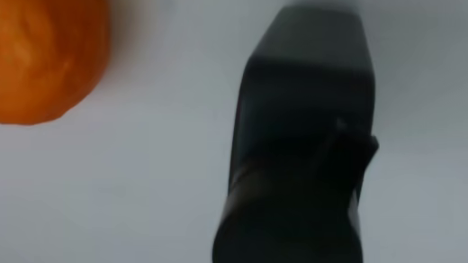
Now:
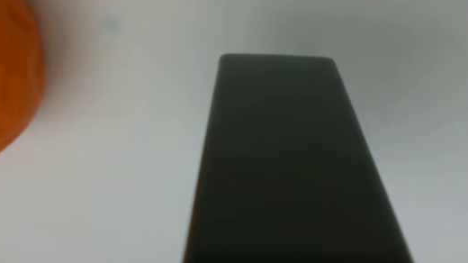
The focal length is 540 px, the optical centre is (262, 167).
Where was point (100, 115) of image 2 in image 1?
[154, 86]
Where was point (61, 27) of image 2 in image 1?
[125, 5]
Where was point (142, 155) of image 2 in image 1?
[189, 124]
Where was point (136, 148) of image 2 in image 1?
[184, 117]
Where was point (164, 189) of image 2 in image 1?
[206, 157]
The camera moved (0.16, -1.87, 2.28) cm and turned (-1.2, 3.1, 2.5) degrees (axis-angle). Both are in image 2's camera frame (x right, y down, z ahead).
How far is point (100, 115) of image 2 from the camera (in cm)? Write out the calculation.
Match in image 1: (154, 86)
Lens distortion: small
With the camera's turn undone = (154, 86) rotated by (1.2, -3.1, -2.5) degrees = (119, 79)
Shift in y = 79 - 115 = -36 px
Pixels from centre = 79 - 167 = -88 px
Depth = (focal length * move down - pixels from centre * move ahead) / shift = (540 * (-1.87) - (-88) * 2.28) / (-36) = (-1009.8 - (-200.64)) / (-36) = -809.16 / (-36) = 22.5 cm
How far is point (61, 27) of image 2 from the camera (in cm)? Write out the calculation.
Match in image 1: (125, 5)
Lens distortion: small
With the camera's turn undone = (125, 5) rotated by (1.2, -3.1, -2.5) degrees = (85, -3)
Shift in y = -3 - 27 = -30 px
Pixels from centre = -3 - 167 = -170 px
Depth = (focal length * move down - pixels from centre * move ahead) / shift = (540 * (-1.87) - (-170) * 2.28) / (-30) = (-1009.8 - (-387.6)) / (-30) = -622.2 / (-30) = 20.7 cm
